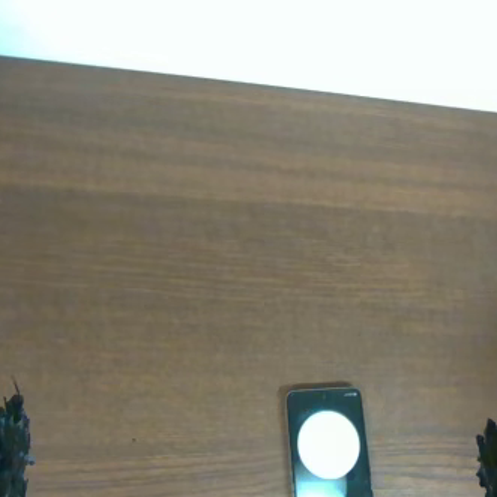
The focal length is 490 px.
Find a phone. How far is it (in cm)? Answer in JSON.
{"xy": [326, 412], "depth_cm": 43.9}
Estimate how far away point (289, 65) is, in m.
0.527
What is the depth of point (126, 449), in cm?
40.4
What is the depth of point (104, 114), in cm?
50.4
